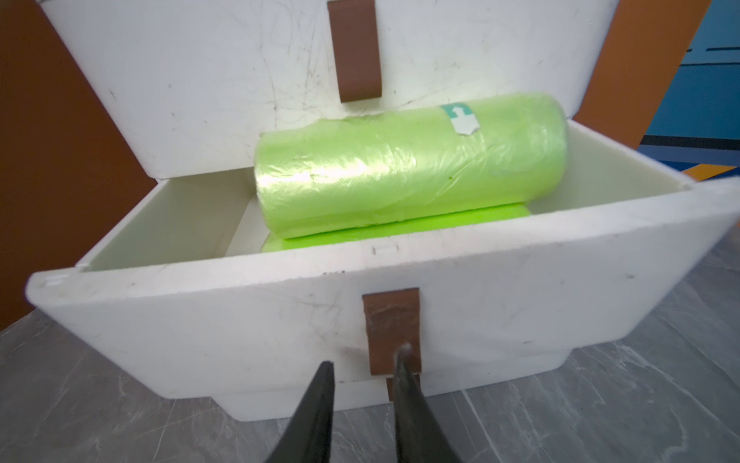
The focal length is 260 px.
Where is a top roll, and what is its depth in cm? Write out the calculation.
Location: (350, 172)
Edge pixels: (257, 186), (566, 139)
Apparent size = √((566 − 257)² + (186 − 139)²) = 313 px
Real size ≈ 13.1 cm
Distance = focal length × real size ÷ apparent size = 260 × 13.1 ÷ 313 = 10.9 cm
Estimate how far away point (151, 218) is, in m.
0.13
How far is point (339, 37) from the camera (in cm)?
11.5
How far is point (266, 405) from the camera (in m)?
0.17
